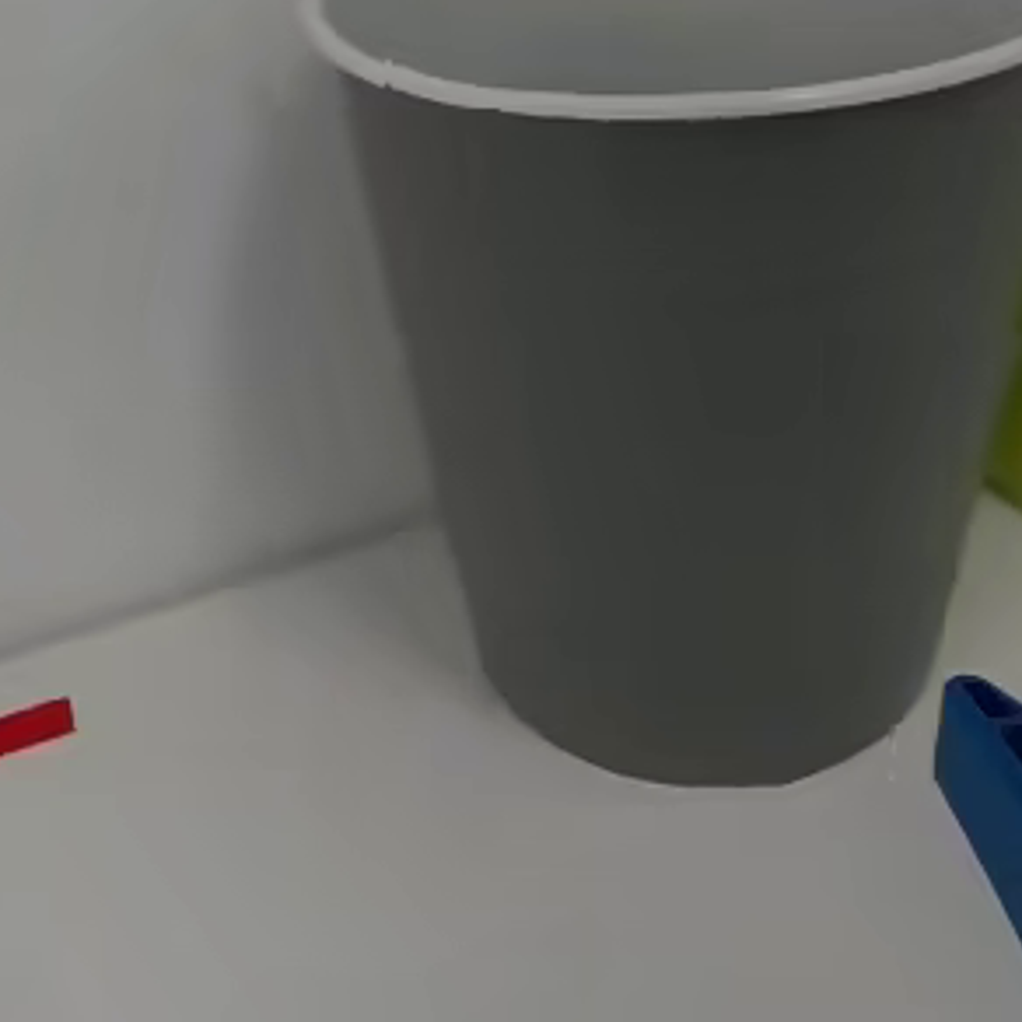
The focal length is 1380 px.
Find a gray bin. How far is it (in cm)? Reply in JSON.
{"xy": [715, 334], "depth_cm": 31.5}
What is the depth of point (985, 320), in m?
0.341
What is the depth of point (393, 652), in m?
0.475
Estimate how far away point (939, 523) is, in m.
0.379
